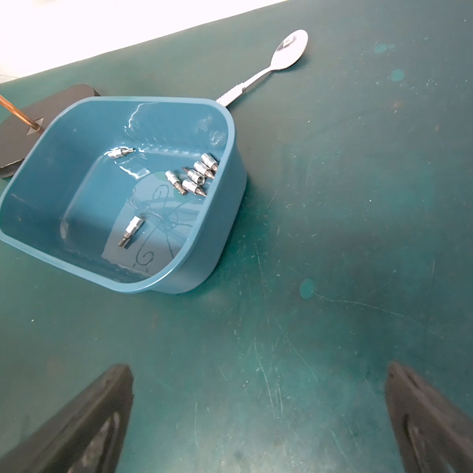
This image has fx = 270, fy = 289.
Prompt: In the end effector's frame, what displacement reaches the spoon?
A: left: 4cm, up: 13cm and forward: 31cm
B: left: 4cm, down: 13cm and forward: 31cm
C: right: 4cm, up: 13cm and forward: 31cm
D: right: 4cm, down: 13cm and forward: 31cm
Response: C

